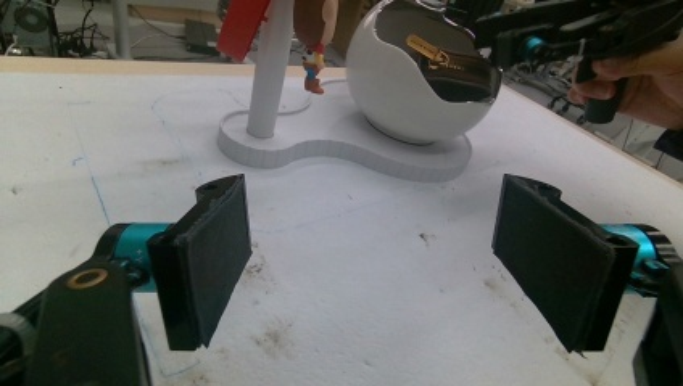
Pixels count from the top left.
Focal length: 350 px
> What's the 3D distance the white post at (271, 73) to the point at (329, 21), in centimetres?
The distance is about 6.2 cm.
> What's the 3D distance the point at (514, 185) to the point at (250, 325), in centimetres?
The distance is about 12.4 cm.
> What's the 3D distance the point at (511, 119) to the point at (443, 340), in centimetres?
The distance is about 43.2 cm.
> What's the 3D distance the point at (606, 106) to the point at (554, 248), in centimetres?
The distance is about 28.5 cm.
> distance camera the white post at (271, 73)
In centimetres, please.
Maybe 23.0 cm.
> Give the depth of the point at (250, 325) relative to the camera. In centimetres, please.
It's roughly 15.6 cm from the lens.
